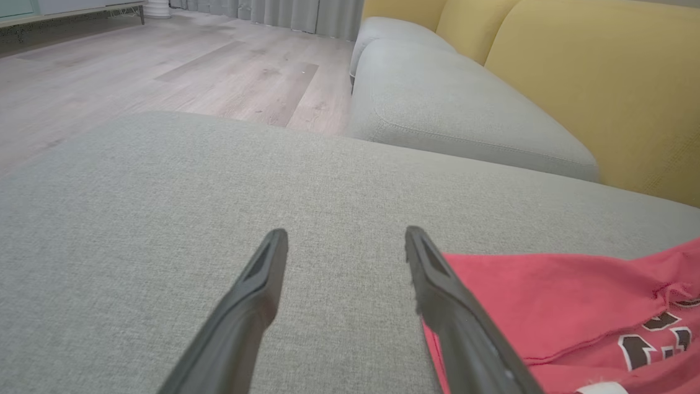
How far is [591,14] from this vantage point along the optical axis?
2.949 ft

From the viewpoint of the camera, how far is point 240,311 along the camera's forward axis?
70 millimetres

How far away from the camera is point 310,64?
7.379 ft

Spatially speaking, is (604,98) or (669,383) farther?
(604,98)

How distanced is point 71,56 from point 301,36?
202.6cm

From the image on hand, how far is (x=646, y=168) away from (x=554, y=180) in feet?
1.274

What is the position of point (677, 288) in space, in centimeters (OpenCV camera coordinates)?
(27.7, 7.7, 24.2)

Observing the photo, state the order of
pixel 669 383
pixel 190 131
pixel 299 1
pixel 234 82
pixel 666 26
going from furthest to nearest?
pixel 299 1, pixel 234 82, pixel 666 26, pixel 190 131, pixel 669 383

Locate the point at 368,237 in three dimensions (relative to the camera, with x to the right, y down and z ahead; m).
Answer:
(0.016, 0.035, 0.258)

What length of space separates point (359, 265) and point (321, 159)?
17.0 cm

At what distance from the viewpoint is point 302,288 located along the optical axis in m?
0.207

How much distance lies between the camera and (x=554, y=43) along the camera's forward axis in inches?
40.13

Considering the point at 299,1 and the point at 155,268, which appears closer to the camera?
the point at 155,268

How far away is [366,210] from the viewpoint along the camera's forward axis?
0.950ft

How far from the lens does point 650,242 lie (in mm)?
333

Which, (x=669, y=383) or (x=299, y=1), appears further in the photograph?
(x=299, y=1)

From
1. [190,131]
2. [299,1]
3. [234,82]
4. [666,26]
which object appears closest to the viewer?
[190,131]

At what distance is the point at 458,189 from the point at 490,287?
148 mm

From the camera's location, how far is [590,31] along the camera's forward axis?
867 mm

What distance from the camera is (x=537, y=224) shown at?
316 millimetres

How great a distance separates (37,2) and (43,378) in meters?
2.361

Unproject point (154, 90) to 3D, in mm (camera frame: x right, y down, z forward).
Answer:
(-910, -494, 1386)

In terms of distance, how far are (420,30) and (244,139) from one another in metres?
2.172
